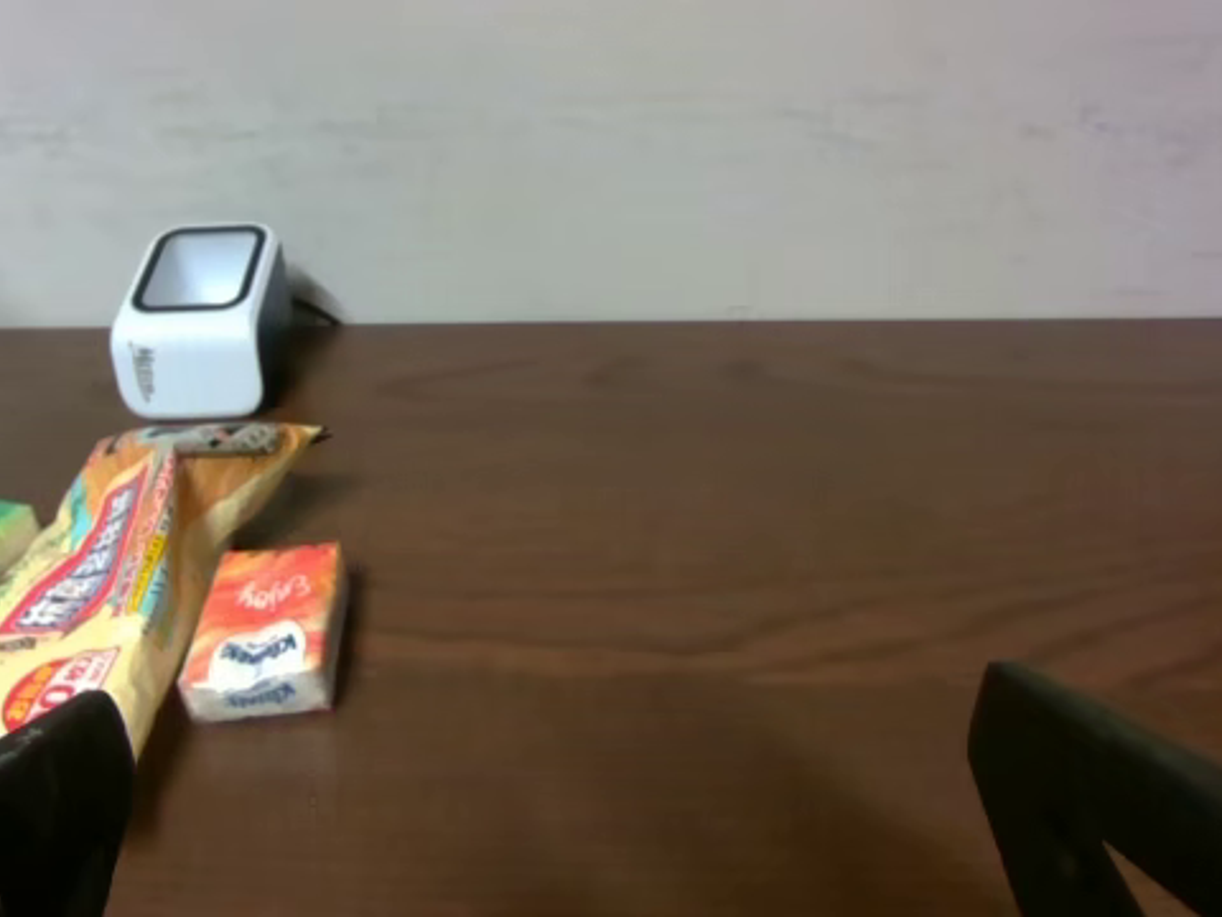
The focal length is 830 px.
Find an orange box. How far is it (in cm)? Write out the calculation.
Position in the image: (260, 666)
Opposite edges: (195, 640), (339, 625)
Span in pixels = √((339 − 195)² + (640 − 625)²) = 145 px
Physical span ≈ 5.3 cm
Distance from the camera = focal length × physical span ÷ span in pixels = 830 × 5.3 ÷ 145 = 30.3 cm
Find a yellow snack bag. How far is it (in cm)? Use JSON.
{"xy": [85, 625], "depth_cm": 29.6}
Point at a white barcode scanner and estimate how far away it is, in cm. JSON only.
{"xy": [202, 317], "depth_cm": 48.2}
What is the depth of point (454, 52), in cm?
52.5
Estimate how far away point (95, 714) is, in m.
0.089
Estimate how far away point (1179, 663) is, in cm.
30.9
